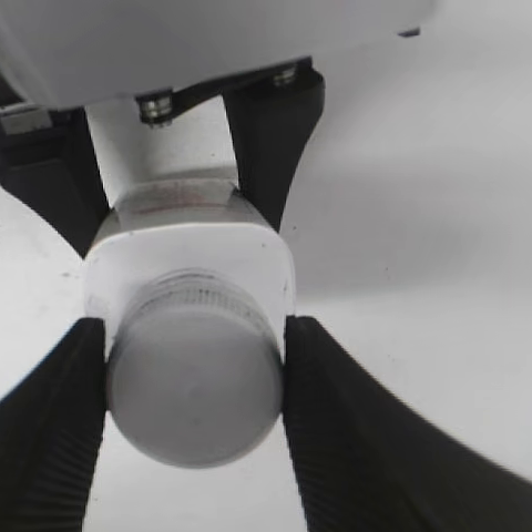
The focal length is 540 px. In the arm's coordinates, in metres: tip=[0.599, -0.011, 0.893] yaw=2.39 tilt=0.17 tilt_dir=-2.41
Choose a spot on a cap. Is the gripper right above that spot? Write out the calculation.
Cap: at (194, 388)
Where the gripper would land: (196, 359)
Error right in the image ≈ -0.001 m
Error up in the image ≈ -0.002 m
Image right, in the arm's axes = (cos(yaw), sin(yaw)) = (cos(2.39), sin(2.39)) = (-0.731, 0.683)
Image up, in the arm's axes = (-sin(yaw), cos(yaw)) = (-0.683, -0.731)
Move = error right · image right + error up · image up = -0.001 · (-0.731, 0.683) + (-0.002) · (-0.683, -0.731) = (0.002, 0.001) m
Goal = tip + move = (0.599, -0.011) + (0.002, 0.001) = (0.601, -0.010) m
Length of the move = √(0.002² + 0.001²) = 0.002 m
Lined up (within 0.02 m)? 0.002 < 0.02, so yes
